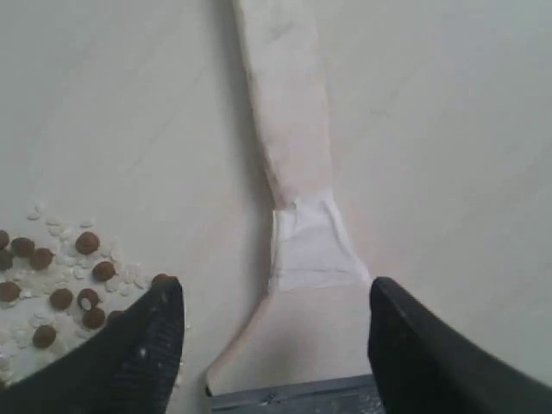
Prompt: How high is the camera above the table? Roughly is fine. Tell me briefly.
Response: The camera is 16 cm above the table.

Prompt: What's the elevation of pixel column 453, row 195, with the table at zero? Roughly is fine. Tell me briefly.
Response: Relative to the table, the height of pixel column 453, row 195 is 0 cm.

